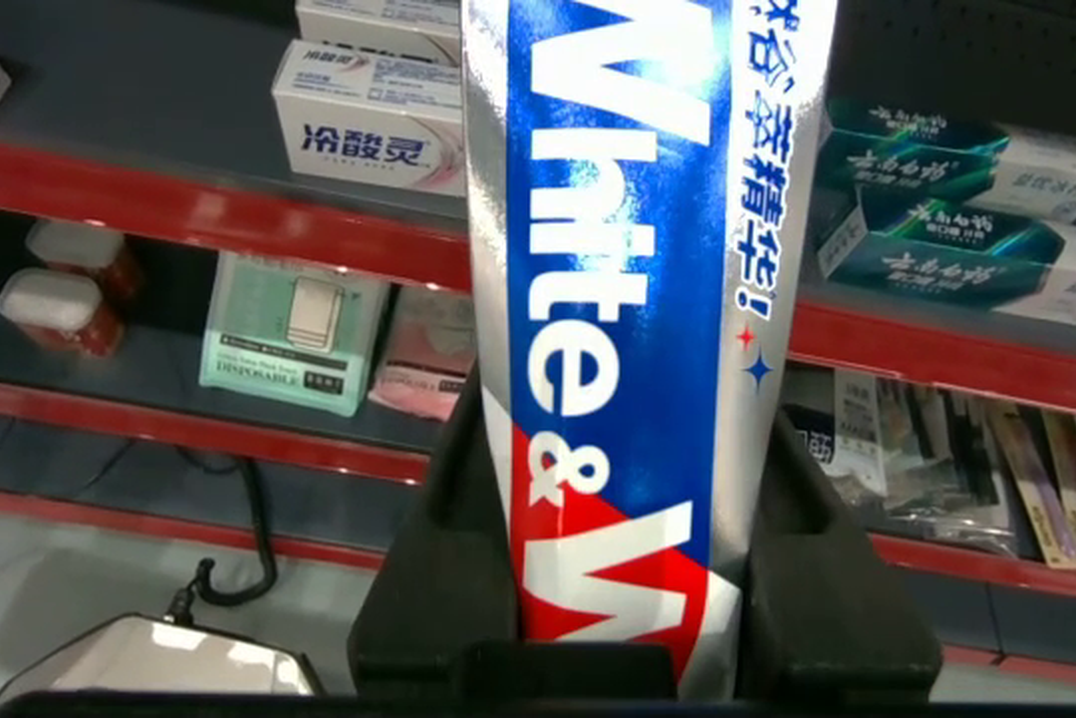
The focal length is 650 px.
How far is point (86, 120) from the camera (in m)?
0.37
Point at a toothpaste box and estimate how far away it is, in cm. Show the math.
Position in the image: (369, 106)
Edges: (362, 180), (380, 56)
Span in pixels = √((380 - 362)² + (180 - 56)²) = 125 px
True span ≈ 6.7 cm
Distance from the camera = focal length · true span / span in pixels = 650 · 6.7 / 125 = 34.8 cm
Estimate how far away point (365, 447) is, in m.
0.75
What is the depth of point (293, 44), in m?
0.35
